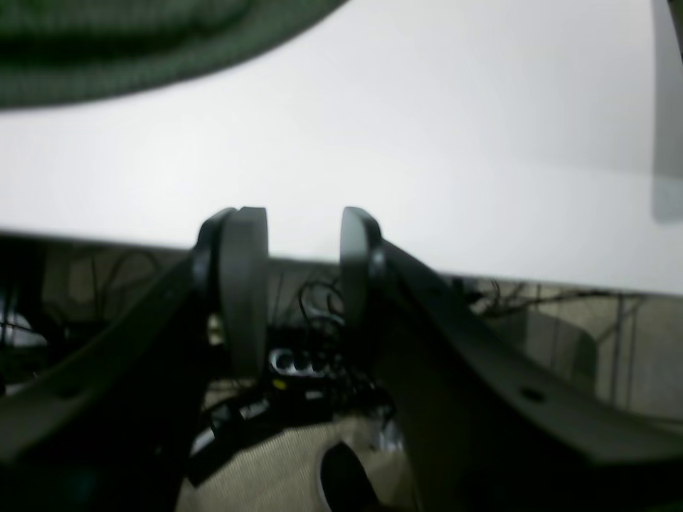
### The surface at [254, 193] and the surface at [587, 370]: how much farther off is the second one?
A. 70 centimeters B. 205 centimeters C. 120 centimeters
C.

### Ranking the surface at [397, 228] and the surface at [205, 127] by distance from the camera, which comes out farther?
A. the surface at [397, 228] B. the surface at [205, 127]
A.

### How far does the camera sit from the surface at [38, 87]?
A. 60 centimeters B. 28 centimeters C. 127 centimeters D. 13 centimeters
D.

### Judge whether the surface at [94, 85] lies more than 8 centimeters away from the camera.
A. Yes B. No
A.

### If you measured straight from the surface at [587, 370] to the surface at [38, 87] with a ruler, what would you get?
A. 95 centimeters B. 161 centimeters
B.

